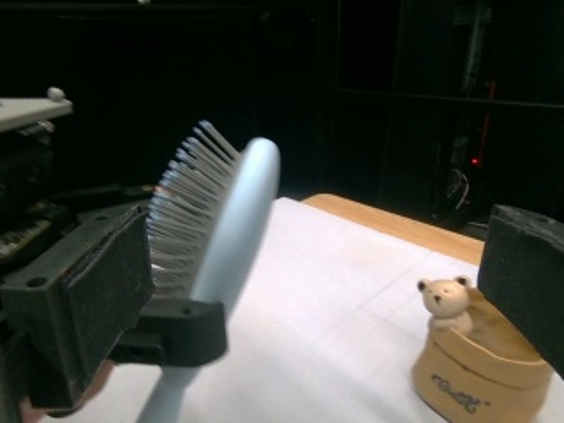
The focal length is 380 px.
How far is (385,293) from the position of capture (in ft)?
1.34

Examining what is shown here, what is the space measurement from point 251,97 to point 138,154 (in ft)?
1.54

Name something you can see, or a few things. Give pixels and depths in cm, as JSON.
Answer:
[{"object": "tan container", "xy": [474, 371], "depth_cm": 23.6}, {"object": "hairbrush", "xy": [237, 219], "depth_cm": 14.2}]

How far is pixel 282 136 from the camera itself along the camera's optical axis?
1.56m

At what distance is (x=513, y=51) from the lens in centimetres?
158.8

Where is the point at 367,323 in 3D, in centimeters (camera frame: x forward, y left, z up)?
(36.8, -8.2, -10.8)

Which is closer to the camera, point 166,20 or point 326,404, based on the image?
point 326,404

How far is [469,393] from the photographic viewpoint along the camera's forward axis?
243 mm

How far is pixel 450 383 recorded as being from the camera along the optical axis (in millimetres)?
253

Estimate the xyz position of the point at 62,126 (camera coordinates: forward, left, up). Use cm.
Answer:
(100.9, 58.0, 22.7)

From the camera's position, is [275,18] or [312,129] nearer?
[275,18]

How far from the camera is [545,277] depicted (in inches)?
2.98

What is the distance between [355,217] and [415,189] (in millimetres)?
1086

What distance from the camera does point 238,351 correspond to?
0.34m

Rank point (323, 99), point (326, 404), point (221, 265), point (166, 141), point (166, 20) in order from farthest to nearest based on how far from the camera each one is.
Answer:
1. point (323, 99)
2. point (166, 141)
3. point (166, 20)
4. point (326, 404)
5. point (221, 265)

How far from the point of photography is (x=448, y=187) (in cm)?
186.8

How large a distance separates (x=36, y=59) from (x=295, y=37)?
86.7 cm

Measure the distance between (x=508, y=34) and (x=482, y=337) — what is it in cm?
184.3
